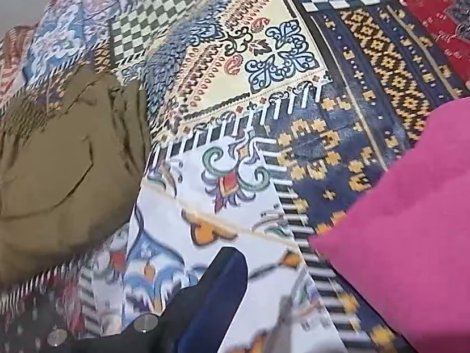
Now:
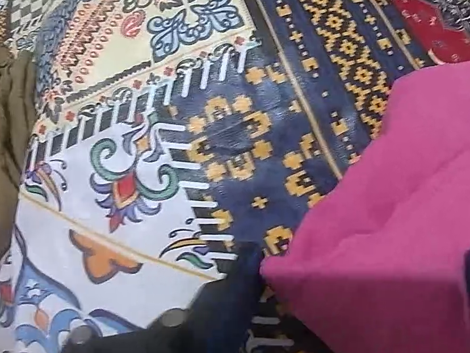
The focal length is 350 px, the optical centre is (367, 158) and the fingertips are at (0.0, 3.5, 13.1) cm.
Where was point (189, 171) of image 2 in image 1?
[278, 172]
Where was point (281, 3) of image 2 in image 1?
[347, 49]
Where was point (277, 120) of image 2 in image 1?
[344, 137]
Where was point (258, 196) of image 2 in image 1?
[328, 190]
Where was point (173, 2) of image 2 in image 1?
[264, 49]
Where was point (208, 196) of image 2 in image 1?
[291, 189]
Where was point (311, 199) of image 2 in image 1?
[367, 193]
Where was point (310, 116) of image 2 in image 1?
[369, 134]
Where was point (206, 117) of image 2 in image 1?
[292, 134]
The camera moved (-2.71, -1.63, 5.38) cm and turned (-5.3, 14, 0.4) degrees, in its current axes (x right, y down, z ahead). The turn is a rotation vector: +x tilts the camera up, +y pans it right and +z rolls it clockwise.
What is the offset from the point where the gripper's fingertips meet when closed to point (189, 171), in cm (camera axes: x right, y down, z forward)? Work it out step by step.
In image 1: (278, 172)
Lens distortion: large, but it has little effect on this depth
Without the rotation = (278, 172) rotated by (5.3, -14, -0.4) degrees = (179, 140)
Parallax in y = 140 - 171 = -31 px
Pixels from centre = 140 - 158 = -18 px
Depth = (focal length · move down - pixels from centre · move ahead) / parallax = (350 · (-1.63) - (-18) · 5.38) / (-31) = (-570.5 - (-96.84)) / (-31) = -473.66 / (-31) = 15.3 cm
Right of the camera ≈ -8.6 cm
Down from the camera ≈ 0.6 cm
Offset = (right, down, depth) - fingertips = (-8.6, 0.6, 15.3) - (0.0, 3.5, 13.1) = (-8.6, -2.9, 2.2) cm
Would the fingertips close on that exact spot? no
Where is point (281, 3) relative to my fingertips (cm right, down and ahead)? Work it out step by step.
In image 1: (347, 49)
Lens distortion: too large to triangulate
Depth ≈ 17.9 cm
Right of the camera ≈ -4.8 cm
Down from the camera ≈ -8.7 cm
Offset = (right, down, depth) - fingertips = (-4.8, -8.7, 17.9) - (0.0, 3.5, 13.1) = (-4.8, -12.2, 4.8) cm
Would the fingertips close on that exact spot? no
